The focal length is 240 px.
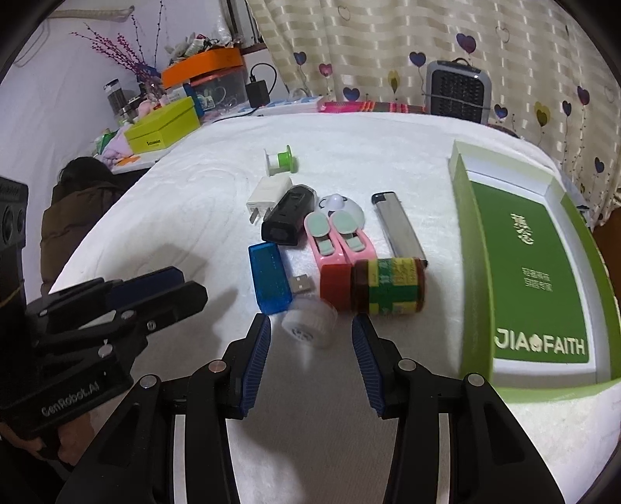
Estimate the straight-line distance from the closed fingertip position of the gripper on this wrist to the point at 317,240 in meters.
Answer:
0.058

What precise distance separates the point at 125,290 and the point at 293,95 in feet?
1.740

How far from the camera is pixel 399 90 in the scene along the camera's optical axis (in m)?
0.506

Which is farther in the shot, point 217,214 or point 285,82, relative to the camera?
point 285,82

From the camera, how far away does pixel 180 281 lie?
0.148m

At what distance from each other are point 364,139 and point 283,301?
9.99 inches

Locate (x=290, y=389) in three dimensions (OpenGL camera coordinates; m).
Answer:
(-0.010, -0.071, -0.116)

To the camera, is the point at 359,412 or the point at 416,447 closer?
the point at 416,447

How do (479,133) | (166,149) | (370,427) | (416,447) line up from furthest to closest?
(166,149)
(479,133)
(370,427)
(416,447)

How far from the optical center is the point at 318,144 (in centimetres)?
29.5

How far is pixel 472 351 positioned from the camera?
95 millimetres

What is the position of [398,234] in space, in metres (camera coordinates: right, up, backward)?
(0.063, 0.018, -0.161)

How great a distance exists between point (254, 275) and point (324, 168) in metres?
0.159

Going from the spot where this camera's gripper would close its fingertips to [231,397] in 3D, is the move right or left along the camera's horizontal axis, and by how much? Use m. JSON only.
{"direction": "left", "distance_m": 0.026}

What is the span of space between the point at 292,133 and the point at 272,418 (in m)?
0.360

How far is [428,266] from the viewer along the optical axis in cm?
15.1

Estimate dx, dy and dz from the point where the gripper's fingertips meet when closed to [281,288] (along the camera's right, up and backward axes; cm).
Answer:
(-1.8, 1.9, -1.4)

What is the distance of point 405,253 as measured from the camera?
151 millimetres

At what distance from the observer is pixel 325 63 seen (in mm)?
548

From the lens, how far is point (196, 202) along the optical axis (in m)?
0.252

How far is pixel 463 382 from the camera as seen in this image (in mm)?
63

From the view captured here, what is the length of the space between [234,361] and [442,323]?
117 mm

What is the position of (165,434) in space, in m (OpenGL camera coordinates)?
(-0.044, -0.054, -0.049)

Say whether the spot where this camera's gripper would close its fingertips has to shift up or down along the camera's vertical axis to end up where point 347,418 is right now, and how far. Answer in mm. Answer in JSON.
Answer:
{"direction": "down", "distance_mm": 45}

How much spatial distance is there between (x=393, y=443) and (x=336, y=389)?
1.72 inches

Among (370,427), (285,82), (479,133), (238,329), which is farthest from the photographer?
(285,82)

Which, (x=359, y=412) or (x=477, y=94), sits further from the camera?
(x=477, y=94)
